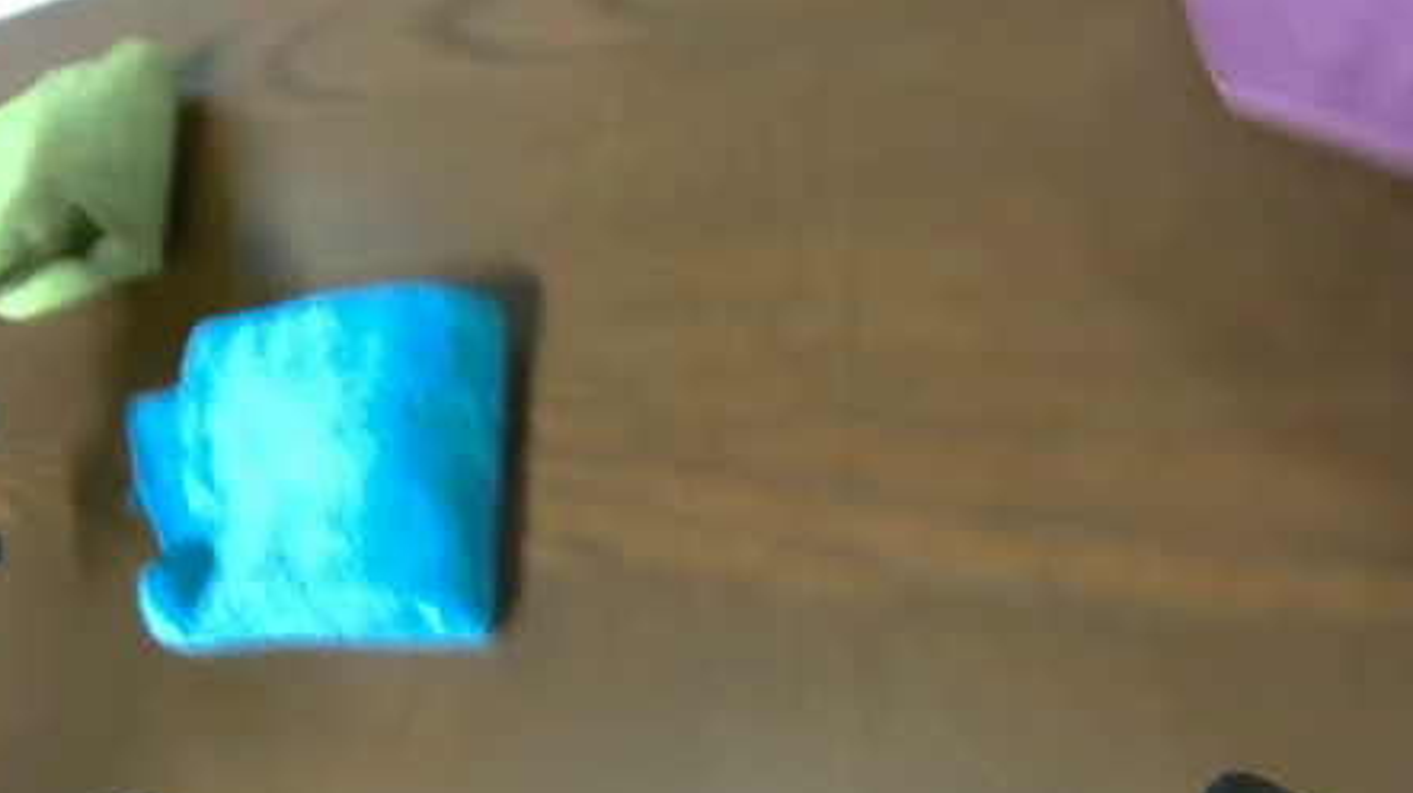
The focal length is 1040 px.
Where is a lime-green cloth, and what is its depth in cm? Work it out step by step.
Location: (52, 167)
Edge pixels: (37, 314), (61, 69)
Size in pixels = √((61 − 37)² + (314 − 69)²) = 246 px
Actual size ≈ 12.7 cm
Distance = focal length × actual size ÷ size in pixels = 1040 × 12.7 ÷ 246 = 53.7 cm
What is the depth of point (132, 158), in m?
0.51
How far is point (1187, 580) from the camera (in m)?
0.26
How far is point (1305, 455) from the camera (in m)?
0.26
